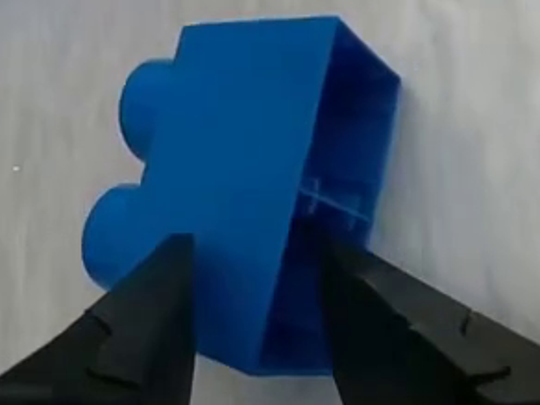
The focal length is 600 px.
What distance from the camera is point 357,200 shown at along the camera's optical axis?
12.7 cm

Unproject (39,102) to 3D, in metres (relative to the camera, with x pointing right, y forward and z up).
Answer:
(-0.084, 0.209, 0.036)

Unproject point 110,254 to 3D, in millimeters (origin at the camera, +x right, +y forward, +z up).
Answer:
(-33, 120, -10)

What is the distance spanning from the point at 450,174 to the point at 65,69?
5.58 inches

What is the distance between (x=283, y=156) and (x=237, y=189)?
1.1 cm

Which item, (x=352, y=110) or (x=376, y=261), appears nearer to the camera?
(x=376, y=261)

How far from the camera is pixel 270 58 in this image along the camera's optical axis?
0.380 ft

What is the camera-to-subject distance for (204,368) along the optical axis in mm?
144

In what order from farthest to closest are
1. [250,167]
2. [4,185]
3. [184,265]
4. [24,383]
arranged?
[4,185], [250,167], [184,265], [24,383]

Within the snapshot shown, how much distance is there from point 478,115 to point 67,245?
12.3cm

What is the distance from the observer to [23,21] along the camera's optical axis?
0.752ft

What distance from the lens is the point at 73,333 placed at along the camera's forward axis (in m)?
0.067

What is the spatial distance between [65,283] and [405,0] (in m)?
0.124

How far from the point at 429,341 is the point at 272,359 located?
1.78 inches

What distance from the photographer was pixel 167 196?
0.385 feet

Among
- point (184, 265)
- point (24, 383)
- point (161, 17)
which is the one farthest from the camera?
point (161, 17)

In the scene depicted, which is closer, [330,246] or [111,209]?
[330,246]

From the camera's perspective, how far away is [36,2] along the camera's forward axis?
227 mm

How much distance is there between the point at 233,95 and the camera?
4.62 inches

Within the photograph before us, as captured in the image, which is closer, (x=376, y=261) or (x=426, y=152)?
(x=376, y=261)

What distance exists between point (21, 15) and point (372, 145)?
0.173 meters

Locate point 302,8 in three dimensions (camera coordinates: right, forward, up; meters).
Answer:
(0.008, 0.152, 0.050)

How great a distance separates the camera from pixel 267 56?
0.116 meters
